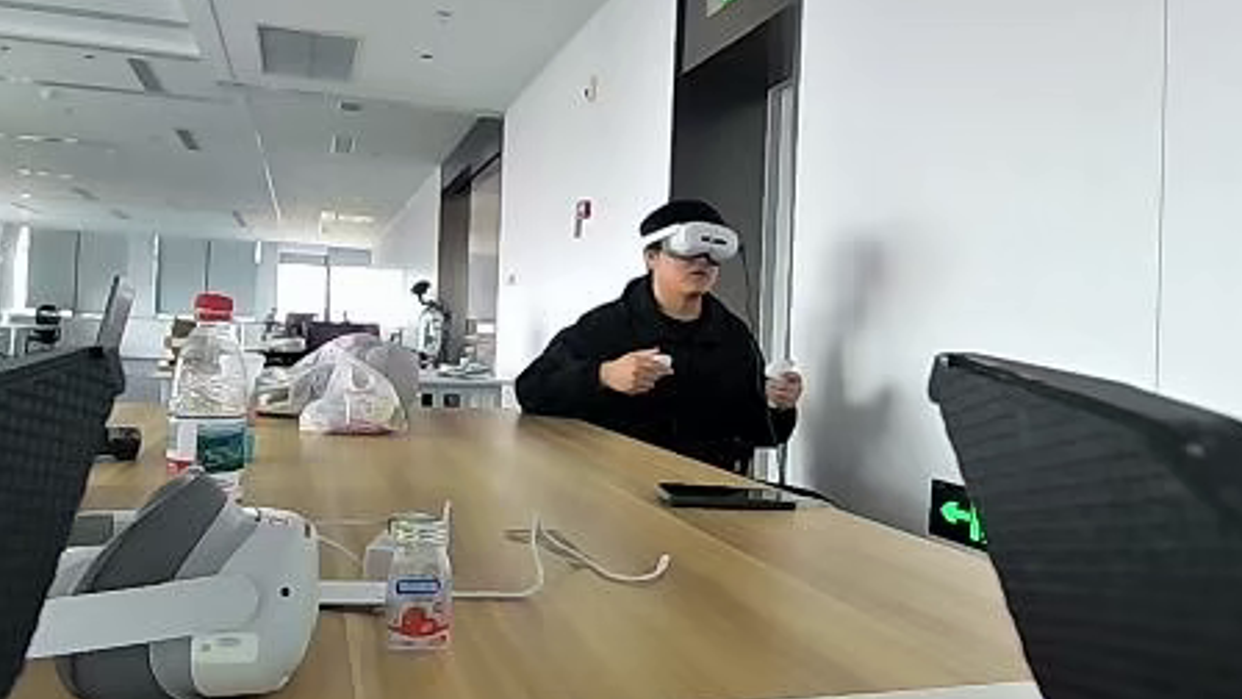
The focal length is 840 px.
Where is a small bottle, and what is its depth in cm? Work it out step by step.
Location: (417, 603)
Endpoints: (418, 517), (418, 650)
Size in pixels = 650 - 517 = 133 px
True size ≈ 7.9 cm
Distance = focal length × true size / size in pixels = 840 × 7.9 / 133 = 49.9 cm
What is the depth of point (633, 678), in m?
0.483
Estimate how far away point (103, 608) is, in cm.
38.1
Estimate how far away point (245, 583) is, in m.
0.408
